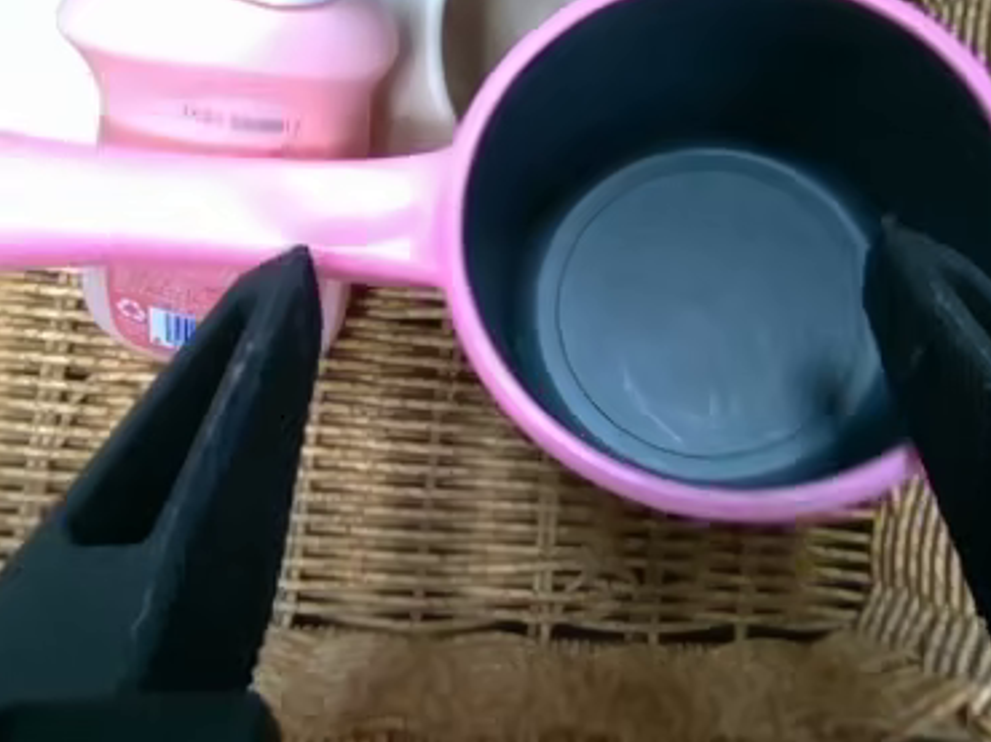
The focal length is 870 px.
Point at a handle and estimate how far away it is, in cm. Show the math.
Pixel: (65, 204)
Endpoints: (202, 263), (206, 156)
Apparent size = sqrt((206 - 202)^2 + (263 - 156)^2) = 107 px
True size: about 1.6 cm
Distance from the camera = focal length * true size / apparent size = 870 * 1.6 / 107 = 13.0 cm
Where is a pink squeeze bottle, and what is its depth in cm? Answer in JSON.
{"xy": [226, 20], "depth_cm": 13.1}
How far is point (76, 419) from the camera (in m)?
0.20
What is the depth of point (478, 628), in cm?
21.1
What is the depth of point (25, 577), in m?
0.08
